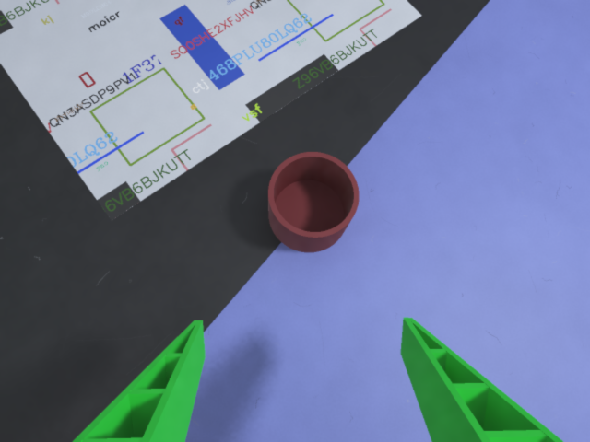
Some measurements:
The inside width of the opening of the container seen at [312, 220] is 0.035 m.
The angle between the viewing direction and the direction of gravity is 17 deg.
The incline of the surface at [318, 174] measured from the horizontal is 90 deg.
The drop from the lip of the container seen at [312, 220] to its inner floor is 0.028 m.
